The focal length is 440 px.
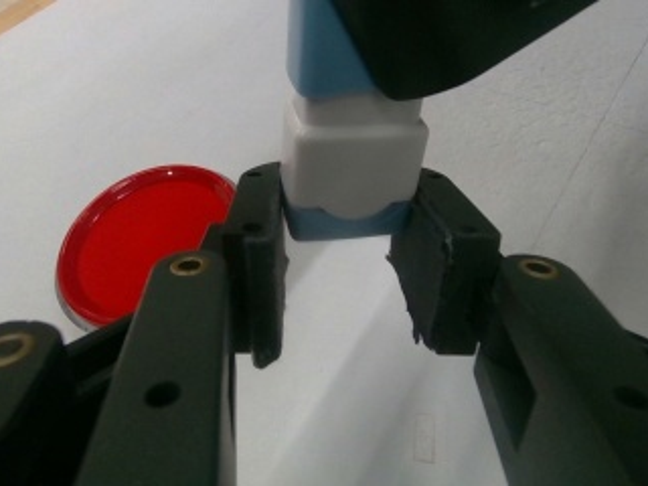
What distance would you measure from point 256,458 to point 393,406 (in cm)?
4.5

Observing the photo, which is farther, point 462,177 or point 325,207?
point 462,177

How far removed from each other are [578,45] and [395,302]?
0.17 meters

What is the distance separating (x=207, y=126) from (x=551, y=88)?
170 millimetres

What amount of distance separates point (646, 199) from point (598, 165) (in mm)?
22

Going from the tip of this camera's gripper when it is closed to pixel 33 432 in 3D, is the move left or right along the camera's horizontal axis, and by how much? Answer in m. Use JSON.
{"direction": "left", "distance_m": 0.033}

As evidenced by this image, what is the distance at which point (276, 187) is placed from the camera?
98 mm

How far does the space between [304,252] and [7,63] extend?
0.28 m

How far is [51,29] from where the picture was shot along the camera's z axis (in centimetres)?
31.6

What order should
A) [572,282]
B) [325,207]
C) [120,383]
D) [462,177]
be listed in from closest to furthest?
[120,383]
[572,282]
[325,207]
[462,177]

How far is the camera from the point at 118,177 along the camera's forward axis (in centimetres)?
21.4

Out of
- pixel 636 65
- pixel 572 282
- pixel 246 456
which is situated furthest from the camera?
pixel 636 65

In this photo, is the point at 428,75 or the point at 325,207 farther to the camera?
the point at 325,207

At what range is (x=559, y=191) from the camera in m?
0.18

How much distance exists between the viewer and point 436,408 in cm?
13.6

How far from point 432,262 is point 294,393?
80 millimetres

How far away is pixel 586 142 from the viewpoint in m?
0.19

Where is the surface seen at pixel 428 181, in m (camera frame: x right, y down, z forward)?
(0.023, -0.014, 0.099)

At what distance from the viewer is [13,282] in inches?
7.28

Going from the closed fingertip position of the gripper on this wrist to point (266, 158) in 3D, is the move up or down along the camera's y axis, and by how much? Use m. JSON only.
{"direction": "up", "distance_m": 0.035}

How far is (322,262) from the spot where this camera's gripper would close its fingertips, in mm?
64

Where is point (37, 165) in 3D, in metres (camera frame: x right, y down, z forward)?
(-0.153, -0.042, 0.228)

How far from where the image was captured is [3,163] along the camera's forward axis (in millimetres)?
233

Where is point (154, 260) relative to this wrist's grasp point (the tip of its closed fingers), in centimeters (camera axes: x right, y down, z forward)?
(-6.6, 1.1, 5.8)

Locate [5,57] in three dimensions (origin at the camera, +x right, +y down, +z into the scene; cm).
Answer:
(-22.5, -13.1, 30.0)

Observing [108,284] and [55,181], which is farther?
[55,181]

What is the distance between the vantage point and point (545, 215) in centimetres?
17.1
